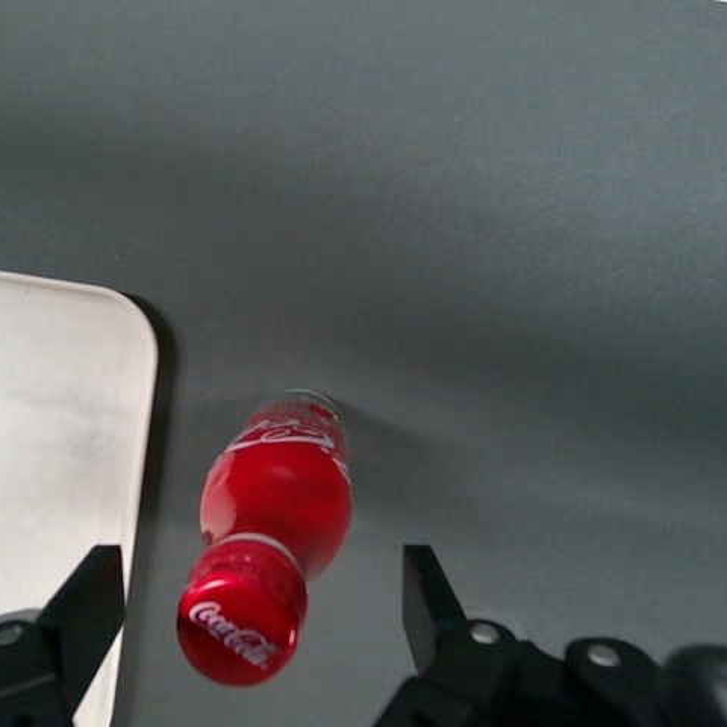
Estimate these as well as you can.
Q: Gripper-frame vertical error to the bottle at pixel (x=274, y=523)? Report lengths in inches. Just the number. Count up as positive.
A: 0.6
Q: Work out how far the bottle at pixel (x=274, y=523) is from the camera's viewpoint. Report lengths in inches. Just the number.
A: 5.7
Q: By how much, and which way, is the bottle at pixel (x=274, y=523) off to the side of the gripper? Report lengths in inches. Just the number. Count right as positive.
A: 0.2
